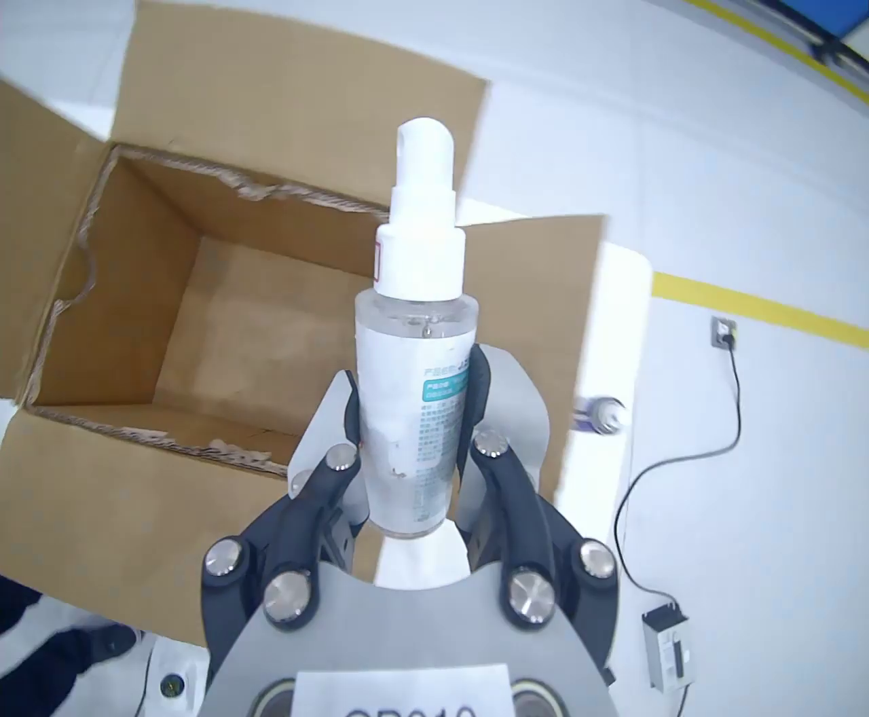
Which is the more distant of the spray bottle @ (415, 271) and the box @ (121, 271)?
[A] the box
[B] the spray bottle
A
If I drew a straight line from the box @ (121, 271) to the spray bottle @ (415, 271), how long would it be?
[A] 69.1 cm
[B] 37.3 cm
B
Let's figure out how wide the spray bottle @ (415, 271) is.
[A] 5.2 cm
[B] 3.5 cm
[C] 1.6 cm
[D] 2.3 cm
B
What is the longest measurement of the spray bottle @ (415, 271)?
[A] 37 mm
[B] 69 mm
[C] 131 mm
C
